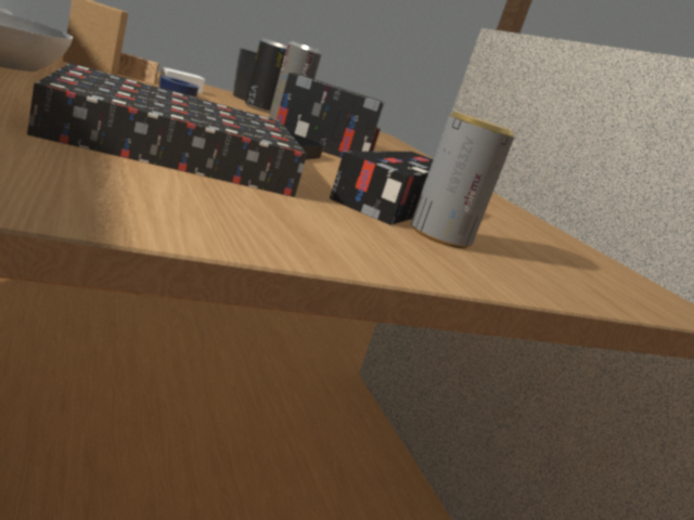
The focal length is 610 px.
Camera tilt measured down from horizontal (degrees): 18
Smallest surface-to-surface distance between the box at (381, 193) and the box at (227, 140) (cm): 4
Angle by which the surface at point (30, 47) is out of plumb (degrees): 25
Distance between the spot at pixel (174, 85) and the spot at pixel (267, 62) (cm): 19
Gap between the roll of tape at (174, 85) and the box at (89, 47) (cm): 7
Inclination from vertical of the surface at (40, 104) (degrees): 0
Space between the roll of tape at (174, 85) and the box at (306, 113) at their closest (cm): 18
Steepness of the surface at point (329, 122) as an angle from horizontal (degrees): 90
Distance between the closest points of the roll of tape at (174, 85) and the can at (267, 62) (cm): 11
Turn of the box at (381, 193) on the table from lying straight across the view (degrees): 63
